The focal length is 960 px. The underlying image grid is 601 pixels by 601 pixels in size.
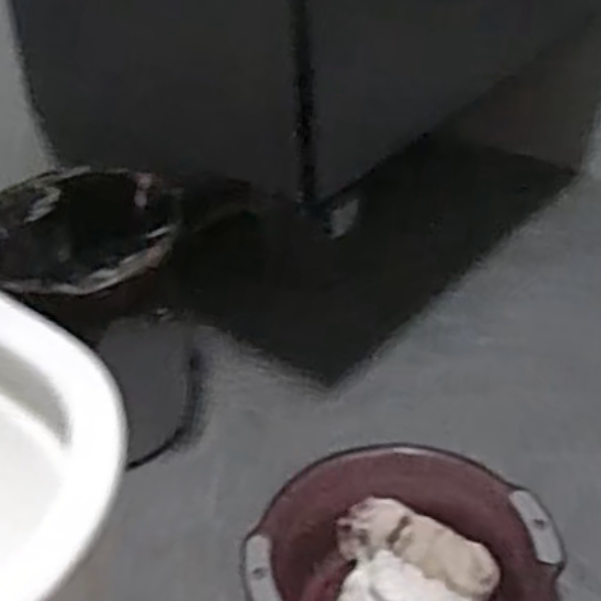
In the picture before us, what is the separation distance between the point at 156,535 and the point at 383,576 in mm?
265

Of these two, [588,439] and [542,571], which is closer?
[542,571]

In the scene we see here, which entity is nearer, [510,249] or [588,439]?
[588,439]

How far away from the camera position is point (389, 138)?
1218mm

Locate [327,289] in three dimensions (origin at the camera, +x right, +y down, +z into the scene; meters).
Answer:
(0.035, -0.015, 1.244)

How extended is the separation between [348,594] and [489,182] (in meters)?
0.606

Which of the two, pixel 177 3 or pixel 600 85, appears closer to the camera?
pixel 177 3

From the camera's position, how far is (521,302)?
1.351 metres

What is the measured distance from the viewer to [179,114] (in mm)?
1288

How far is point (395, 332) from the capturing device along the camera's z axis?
130.7 centimetres

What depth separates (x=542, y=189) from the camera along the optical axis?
1.467m

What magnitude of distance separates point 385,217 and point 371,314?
0.128 metres

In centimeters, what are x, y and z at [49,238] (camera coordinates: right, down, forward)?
(-30.2, -7.5, 114.0)

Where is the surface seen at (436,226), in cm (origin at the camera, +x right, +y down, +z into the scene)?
(18.1, -10.0, 129.0)

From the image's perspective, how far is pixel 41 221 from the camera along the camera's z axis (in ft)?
3.757

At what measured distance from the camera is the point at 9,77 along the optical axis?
119.4 cm

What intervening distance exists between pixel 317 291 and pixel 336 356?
8.8 centimetres

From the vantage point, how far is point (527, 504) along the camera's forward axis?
0.955 m

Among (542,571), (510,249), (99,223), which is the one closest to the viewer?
(542,571)

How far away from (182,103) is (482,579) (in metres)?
0.705

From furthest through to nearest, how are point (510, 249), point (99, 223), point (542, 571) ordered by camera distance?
1. point (510, 249)
2. point (99, 223)
3. point (542, 571)

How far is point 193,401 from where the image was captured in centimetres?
118.6

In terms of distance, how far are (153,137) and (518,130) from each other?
505 mm
